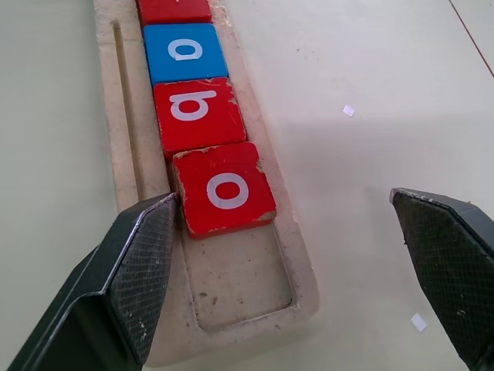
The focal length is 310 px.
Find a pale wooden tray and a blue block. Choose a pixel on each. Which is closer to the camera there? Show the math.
Pale wooden tray: at (242, 285), depth ≈ 10.0 cm
Blue block: at (193, 42), depth ≈ 13.3 cm
Comparison: 10.0 < 13.3
Closer to the camera: pale wooden tray
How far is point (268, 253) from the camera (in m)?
0.106
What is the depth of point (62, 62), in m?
0.128
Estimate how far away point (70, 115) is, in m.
0.120
